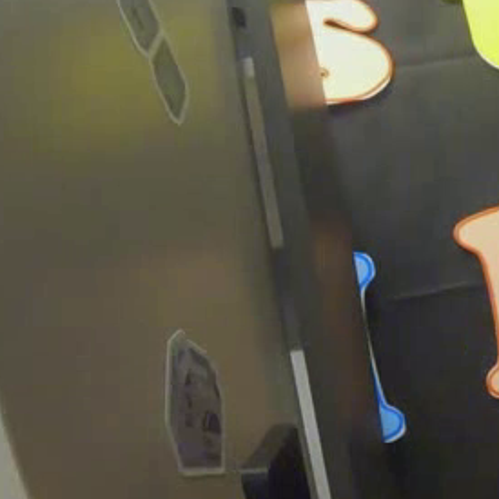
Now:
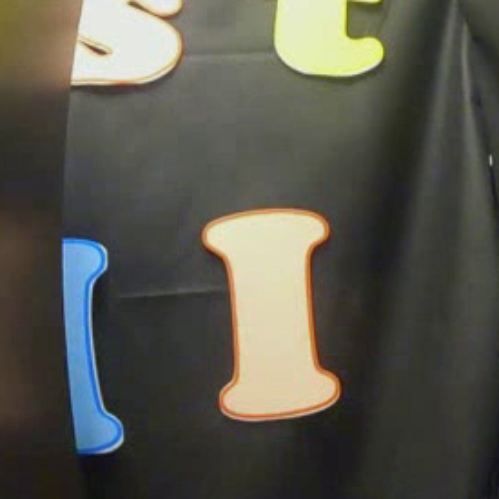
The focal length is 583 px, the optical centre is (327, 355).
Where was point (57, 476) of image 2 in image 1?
[383, 467]
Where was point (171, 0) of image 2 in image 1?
[364, 16]
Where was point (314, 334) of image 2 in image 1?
out of view
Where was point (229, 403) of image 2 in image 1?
[496, 385]
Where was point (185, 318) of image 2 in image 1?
[450, 312]
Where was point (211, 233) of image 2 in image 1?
[462, 231]
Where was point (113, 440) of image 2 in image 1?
[397, 429]
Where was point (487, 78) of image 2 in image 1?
out of view
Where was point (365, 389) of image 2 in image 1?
out of view
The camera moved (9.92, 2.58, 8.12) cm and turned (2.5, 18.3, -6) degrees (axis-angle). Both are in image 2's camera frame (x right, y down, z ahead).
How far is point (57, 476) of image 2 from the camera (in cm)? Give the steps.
Match in image 1: (383, 467)
Lens distortion: too large to triangulate
Depth ≈ 46.6 cm
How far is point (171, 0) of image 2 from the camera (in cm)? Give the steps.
Match in image 1: (364, 16)
Lens distortion: too large to triangulate
Depth ≈ 66.6 cm
